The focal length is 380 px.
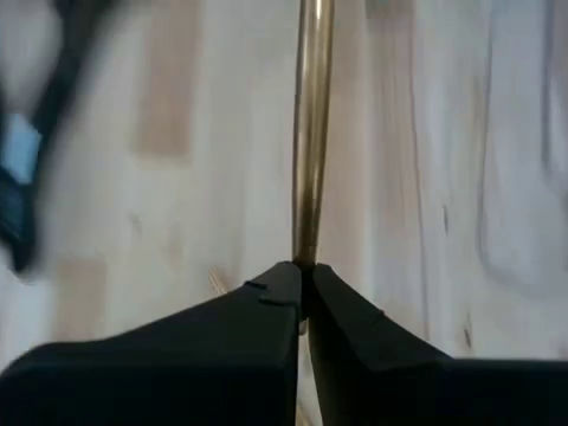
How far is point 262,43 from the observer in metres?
0.298

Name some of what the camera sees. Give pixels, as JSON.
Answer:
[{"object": "golden stick", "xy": [309, 130]}]

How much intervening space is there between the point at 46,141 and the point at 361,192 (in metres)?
0.234

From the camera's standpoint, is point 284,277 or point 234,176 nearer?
point 284,277

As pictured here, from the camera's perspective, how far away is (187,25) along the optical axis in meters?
0.305

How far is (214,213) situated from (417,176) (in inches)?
5.56

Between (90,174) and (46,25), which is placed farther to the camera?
(46,25)

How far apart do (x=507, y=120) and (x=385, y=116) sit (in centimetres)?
8.4

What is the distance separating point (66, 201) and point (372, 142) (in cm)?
22.4

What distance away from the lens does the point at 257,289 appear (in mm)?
83

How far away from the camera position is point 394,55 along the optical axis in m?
0.291

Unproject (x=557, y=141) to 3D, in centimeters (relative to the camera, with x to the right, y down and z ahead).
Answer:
(18.7, -4.9, 26.9)

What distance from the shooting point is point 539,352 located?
23.8 cm

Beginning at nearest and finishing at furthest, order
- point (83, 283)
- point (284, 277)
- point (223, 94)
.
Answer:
point (284, 277) < point (83, 283) < point (223, 94)

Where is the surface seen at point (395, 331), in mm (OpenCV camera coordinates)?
(20, 21, 68)

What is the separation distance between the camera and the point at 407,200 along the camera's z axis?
0.264 meters

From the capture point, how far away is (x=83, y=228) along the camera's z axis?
26.7 centimetres

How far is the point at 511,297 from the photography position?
0.808 feet
